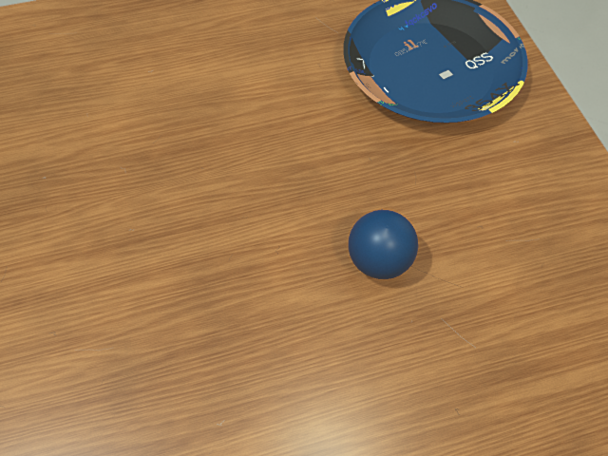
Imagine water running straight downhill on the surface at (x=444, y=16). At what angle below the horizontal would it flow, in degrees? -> about 34 degrees
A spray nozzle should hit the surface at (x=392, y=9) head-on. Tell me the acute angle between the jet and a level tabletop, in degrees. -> about 50 degrees
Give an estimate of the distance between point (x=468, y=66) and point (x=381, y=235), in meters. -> about 0.198 metres
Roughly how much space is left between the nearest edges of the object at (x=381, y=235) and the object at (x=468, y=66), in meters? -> about 0.086 metres
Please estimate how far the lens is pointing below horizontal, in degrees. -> about 60 degrees
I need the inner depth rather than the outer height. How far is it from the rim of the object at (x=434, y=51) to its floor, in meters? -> about 0.015 metres
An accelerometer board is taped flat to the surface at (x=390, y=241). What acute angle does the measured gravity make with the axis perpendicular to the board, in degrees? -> about 25 degrees
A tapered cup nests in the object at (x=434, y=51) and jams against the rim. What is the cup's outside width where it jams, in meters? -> about 0.133 metres
